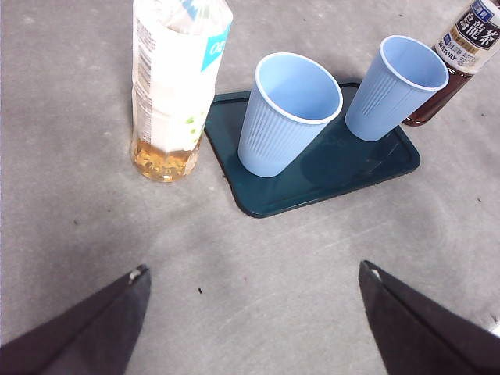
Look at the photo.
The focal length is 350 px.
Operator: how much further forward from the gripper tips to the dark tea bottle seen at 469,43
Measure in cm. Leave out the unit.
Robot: 32.6
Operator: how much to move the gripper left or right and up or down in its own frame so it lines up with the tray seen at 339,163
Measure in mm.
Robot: 100 right, 52 down
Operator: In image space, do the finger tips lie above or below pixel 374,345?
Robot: above
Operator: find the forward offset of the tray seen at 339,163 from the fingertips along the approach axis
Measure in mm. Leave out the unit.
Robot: 309
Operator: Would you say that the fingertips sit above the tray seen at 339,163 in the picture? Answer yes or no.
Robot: no
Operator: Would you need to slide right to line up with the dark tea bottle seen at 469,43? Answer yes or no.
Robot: yes
